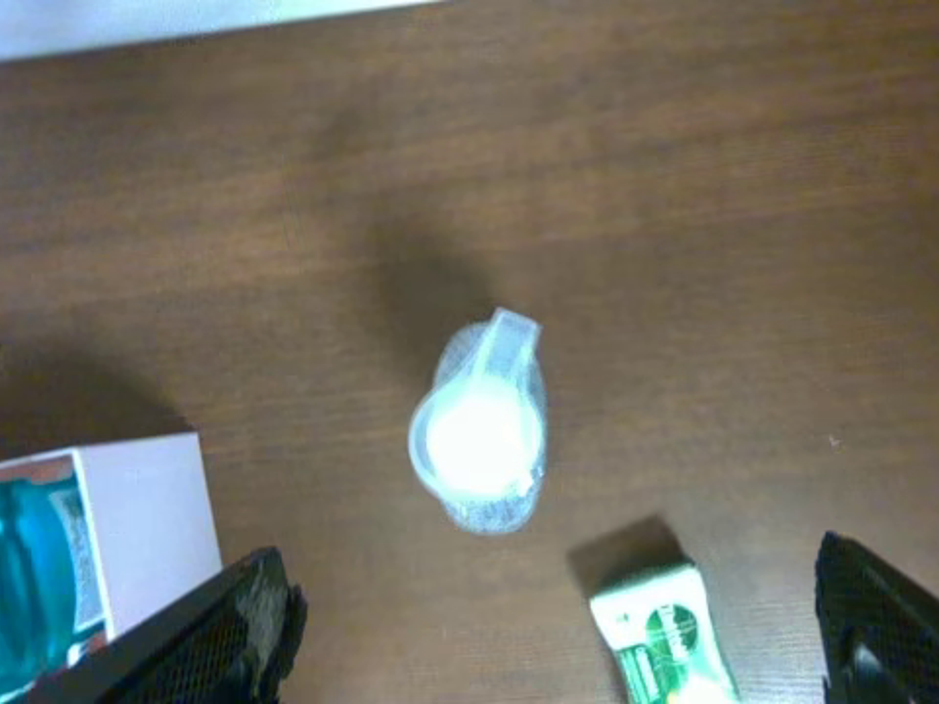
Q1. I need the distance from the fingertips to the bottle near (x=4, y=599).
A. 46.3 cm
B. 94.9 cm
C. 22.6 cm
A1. C

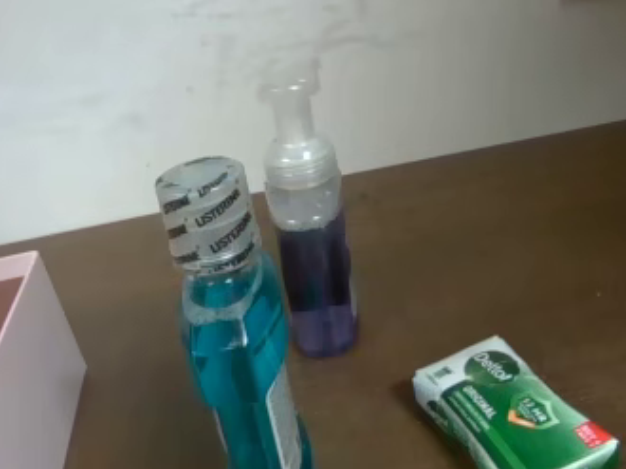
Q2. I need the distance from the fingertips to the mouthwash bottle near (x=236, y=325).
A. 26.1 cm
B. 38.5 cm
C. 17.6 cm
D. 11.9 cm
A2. D

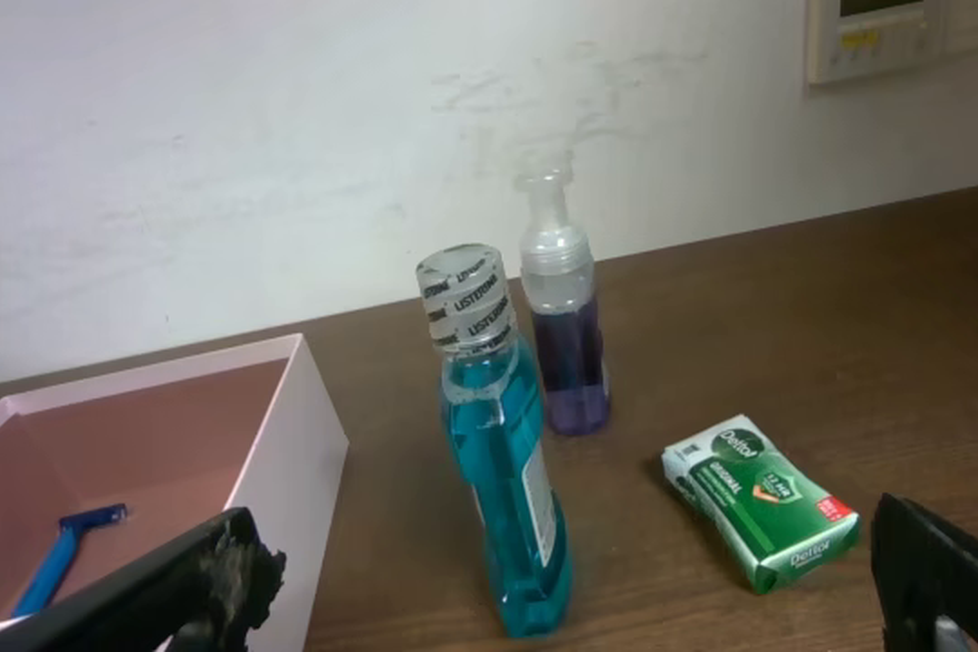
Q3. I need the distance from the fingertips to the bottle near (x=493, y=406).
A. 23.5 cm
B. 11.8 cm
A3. B

